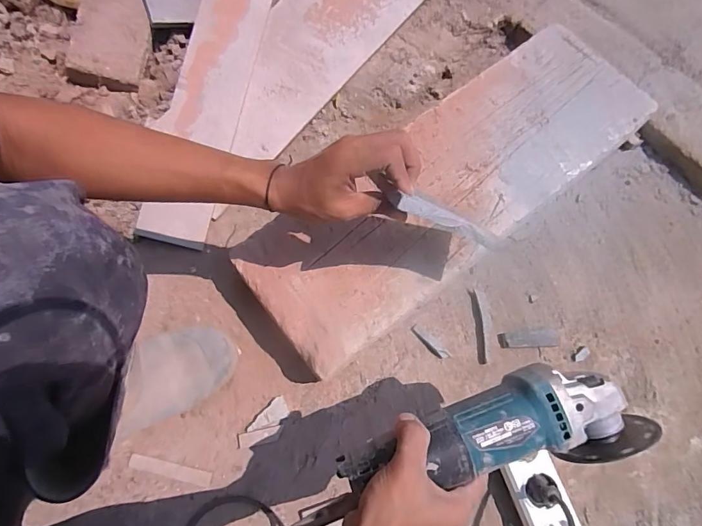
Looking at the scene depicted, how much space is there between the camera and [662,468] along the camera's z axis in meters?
0.578

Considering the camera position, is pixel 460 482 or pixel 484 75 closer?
pixel 460 482

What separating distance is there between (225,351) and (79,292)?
37.8 cm

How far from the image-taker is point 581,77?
64.8cm

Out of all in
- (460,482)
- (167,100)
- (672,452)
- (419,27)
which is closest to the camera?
(460,482)

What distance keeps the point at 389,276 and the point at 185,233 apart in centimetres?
31.8

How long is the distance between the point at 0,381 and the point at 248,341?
17.31 inches

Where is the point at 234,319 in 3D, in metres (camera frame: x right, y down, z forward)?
(-0.169, 0.082, 0.614)

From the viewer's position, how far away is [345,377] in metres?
0.590

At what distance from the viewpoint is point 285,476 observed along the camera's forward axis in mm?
550

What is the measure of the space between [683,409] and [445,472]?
17.86 inches

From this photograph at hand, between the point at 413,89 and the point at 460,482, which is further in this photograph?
the point at 413,89

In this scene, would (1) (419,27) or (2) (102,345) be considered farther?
(1) (419,27)

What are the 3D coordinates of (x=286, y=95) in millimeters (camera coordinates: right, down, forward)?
(-106, -271, 705)

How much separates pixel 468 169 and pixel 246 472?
1.613 feet

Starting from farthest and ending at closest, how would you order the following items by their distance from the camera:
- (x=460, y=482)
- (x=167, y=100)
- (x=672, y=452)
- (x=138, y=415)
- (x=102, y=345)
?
1. (x=167, y=100)
2. (x=672, y=452)
3. (x=138, y=415)
4. (x=460, y=482)
5. (x=102, y=345)

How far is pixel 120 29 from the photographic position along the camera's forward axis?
676 mm

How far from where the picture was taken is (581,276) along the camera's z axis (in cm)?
66.4

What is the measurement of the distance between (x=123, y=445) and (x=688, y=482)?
72.9 centimetres

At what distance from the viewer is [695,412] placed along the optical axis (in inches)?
23.91

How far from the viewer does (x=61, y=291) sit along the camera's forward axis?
0.185 metres

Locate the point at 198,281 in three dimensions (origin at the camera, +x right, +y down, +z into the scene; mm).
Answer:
(-227, 28, 633)

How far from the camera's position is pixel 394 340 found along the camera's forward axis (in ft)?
2.011
